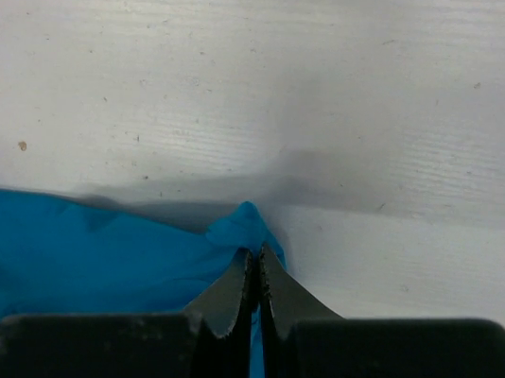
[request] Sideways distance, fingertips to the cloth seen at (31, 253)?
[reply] left: 13.8 centimetres
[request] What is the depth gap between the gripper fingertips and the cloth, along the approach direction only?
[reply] 3.3 centimetres
